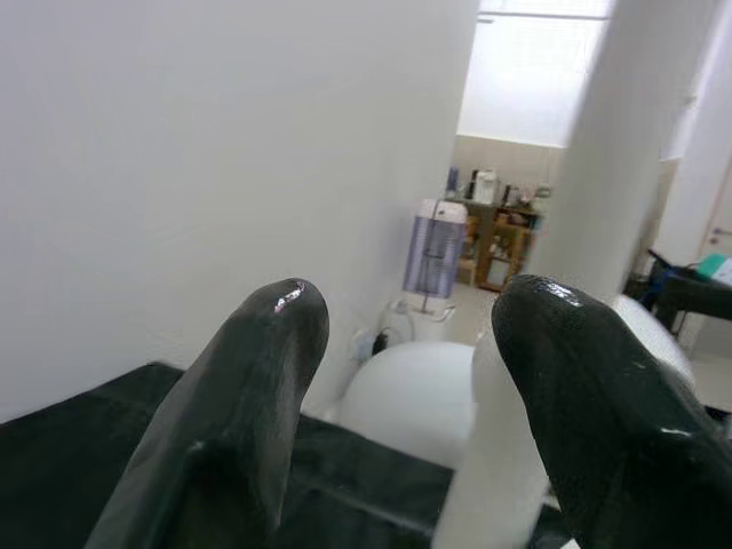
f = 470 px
- Roughly how far is the spot at pixel column 217, row 351 from the spot at pixel column 294, row 420 in the actual scene? I need it in centimeters. Round it.
- 2 centimeters
- Could you estimate how far the spot at pixel column 256, row 356 is from the camera? I need it in centimeters. Round it.
- 7 centimeters
- How far off is the spot at pixel column 294, row 420 from whoever took this picture?
1. 8 centimeters
2. 5 centimeters
- 1.
